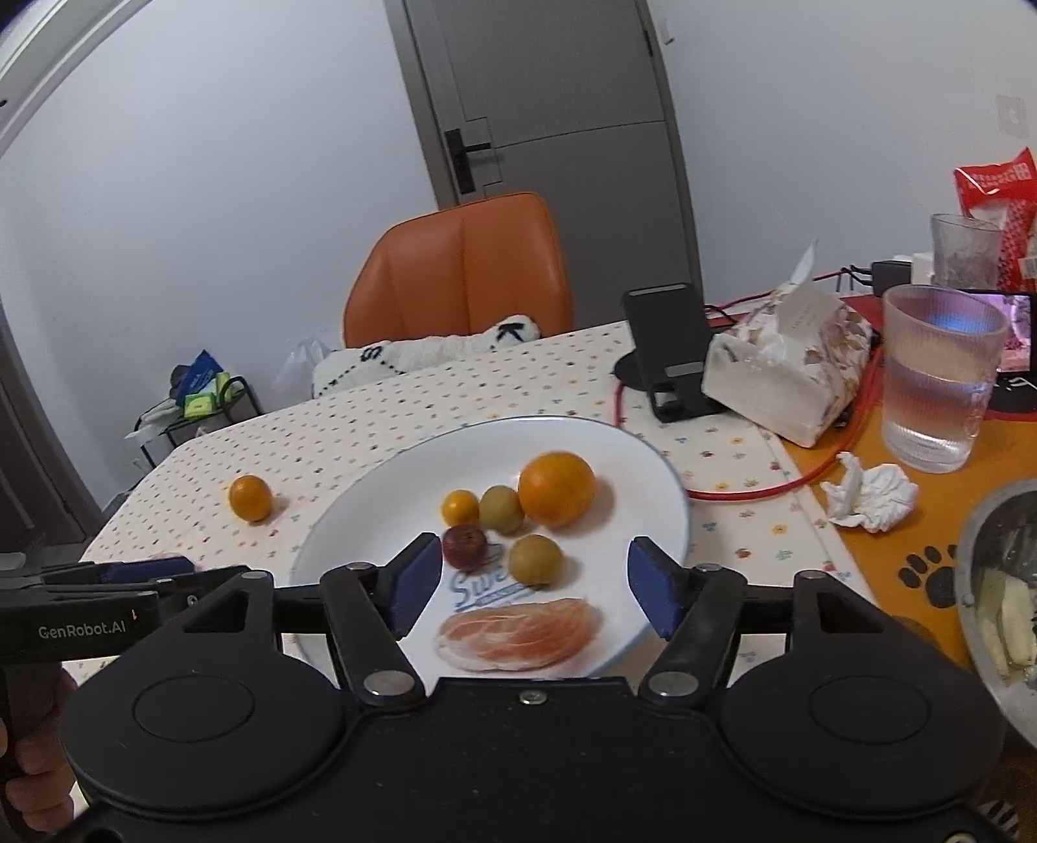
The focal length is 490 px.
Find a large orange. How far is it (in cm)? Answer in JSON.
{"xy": [556, 484], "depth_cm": 24.7}
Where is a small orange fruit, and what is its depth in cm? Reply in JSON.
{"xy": [250, 496], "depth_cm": 33.7}
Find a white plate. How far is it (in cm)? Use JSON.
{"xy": [394, 504], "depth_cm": 29.2}
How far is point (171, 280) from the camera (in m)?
1.55
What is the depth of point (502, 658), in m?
0.18
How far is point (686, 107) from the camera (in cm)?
128.5
